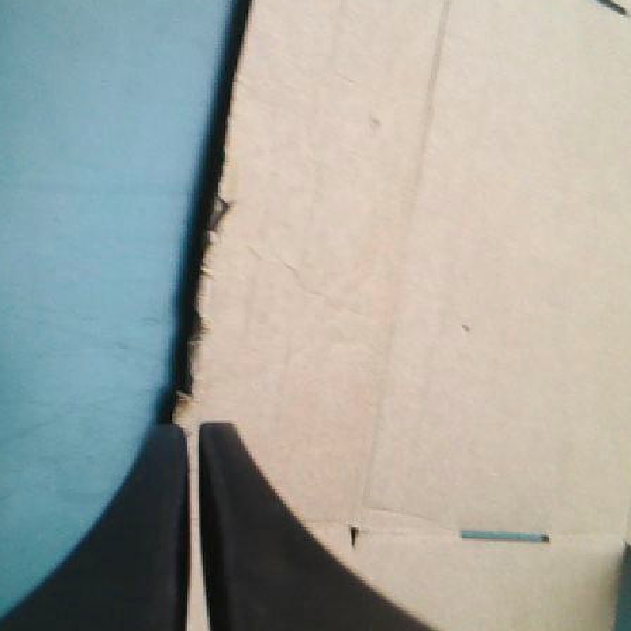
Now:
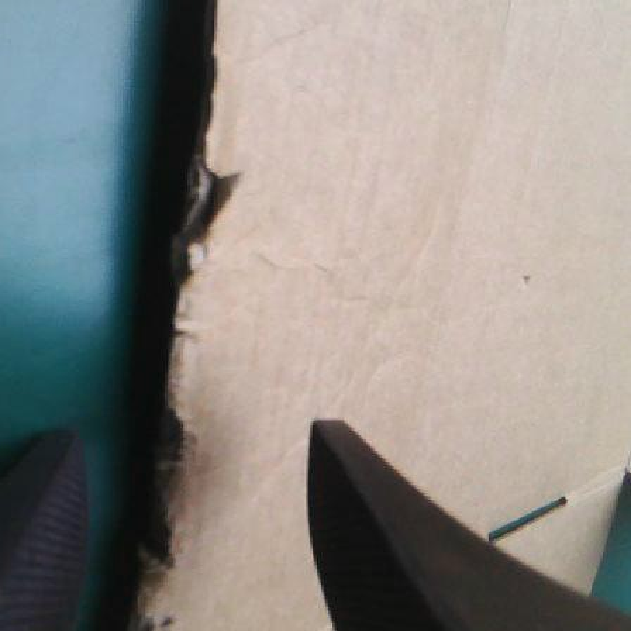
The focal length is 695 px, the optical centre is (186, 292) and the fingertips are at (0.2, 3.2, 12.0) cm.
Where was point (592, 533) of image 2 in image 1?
[592, 591]
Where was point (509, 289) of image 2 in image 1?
[450, 331]
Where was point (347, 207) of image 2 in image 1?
[305, 238]
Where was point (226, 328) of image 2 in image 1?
[229, 279]
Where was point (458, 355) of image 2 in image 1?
[408, 364]
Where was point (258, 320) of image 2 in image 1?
[248, 281]
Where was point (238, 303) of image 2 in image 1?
[237, 269]
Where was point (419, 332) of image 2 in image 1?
[369, 334]
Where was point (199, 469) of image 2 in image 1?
[211, 349]
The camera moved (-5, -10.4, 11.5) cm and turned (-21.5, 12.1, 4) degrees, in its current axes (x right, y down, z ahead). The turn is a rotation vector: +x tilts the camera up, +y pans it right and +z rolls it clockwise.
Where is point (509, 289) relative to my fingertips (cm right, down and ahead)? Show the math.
Match in image 1: (450, 331)
Lens distortion: small
Corrected for the turn = (450, 331) rotated by (21.5, -12.1, -4) degrees = (293, 53)
Parallax in y = 53 - 289 = -236 px
Pixels from centre = 53 - 292 = -239 px
Depth = (focal length * move down - pixels from centre * move ahead) / parallax = (695 * (-10.4) - (-239) * 11.5) / (-236) = (-7228 - (-2748.5)) / (-236) = -4479.5 / (-236) = 19.0 cm
Right of the camera = (x - centre x) * depth / focal length = (509 - 186) * 19.0 / 695 = 8.8 cm
Down from the camera = (y - centre y) * depth / focal length = (289 - 292) * 19.0 / 695 = -0.1 cm
From the fingertips = (right, down, depth) - fingertips = (8.8, -0.1, 19.0) - (0.2, 3.2, 12.0) = (8.6, -3.3, 7.0) cm
Would closing now pinch that exact spot? no
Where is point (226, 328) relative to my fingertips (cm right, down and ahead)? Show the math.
Match in image 1: (229, 279)
Lens distortion: small
Corrected for the turn = (229, 279) rotated by (21.5, -12.1, -4) degrees = (66, 3)
Parallax in y = 3 - 328 = -325 px
Pixels from centre = 3 - 292 = -289 px
Depth = (focal length * move down - pixels from centre * move ahead) / parallax = (695 * (-10.4) - (-289) * 11.5) / (-325) = (-7228 - (-3323.5)) / (-325) = -3904.5 / (-325) = 12.0 cm
Right of the camera = (x - centre x) * depth / focal length = (226 - 186) * 12.0 / 695 = 0.7 cm
Down from the camera = (y - centre y) * depth / focal length = (328 - 292) * 12.0 / 695 = 0.6 cm
From the fingertips = (right, down, depth) - fingertips = (0.7, 0.6, 12.0) - (0.2, 3.2, 12.0) = (0.5, -2.6, 0.0) cm
Would closing now pinch that exact spot? no
